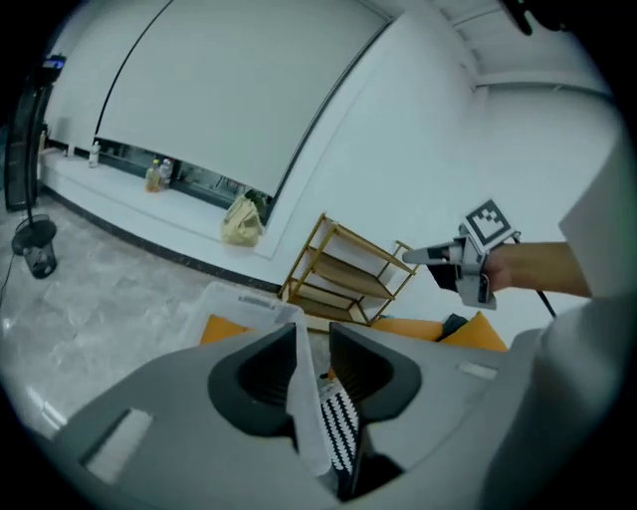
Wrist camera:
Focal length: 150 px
The range from the camera to the point at 284,271 is 1056 mm.
The photo places the point at 216,370 at a depth of 49 mm.
The distance between the camera and the point at 215,194 comes out to 1012 mm.
As the crow flies, the point at 215,194 to the point at 216,370 is 1336 mm.
Comparing the point at 206,237 with the point at 258,313, the object at greater depth is the point at 206,237.
